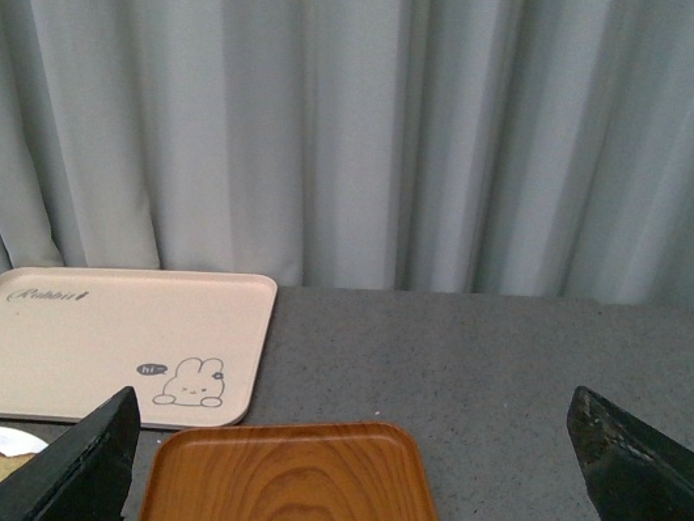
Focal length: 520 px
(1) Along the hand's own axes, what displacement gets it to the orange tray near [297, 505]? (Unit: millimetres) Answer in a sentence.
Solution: The move that takes the tool tip to the orange tray near [297, 505], in its own frame, is 11 mm left, 281 mm down and 185 mm forward.
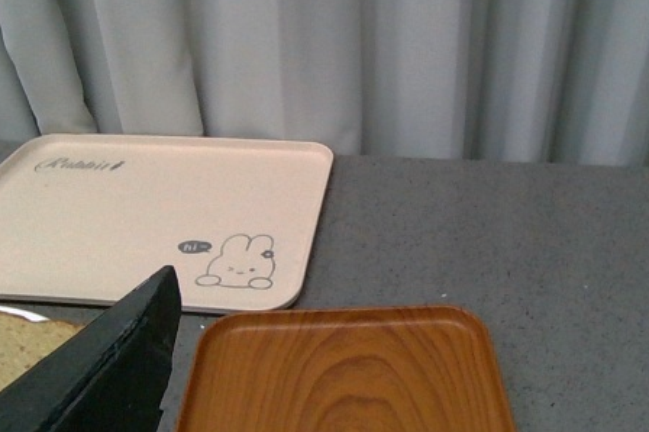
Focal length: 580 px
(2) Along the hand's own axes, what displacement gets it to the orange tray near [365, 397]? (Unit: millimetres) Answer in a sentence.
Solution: The move that takes the tool tip to the orange tray near [365, 397], in its own frame, is 4 mm left, 281 mm down and 185 mm forward.
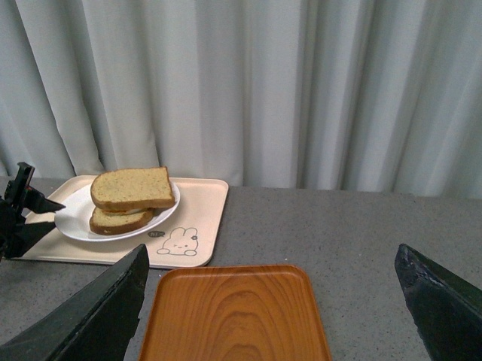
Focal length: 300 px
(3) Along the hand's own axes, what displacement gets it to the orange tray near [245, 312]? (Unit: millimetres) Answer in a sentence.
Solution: The move that takes the tool tip to the orange tray near [245, 312], in its own frame, is 4 mm left, 280 mm down and 185 mm forward.
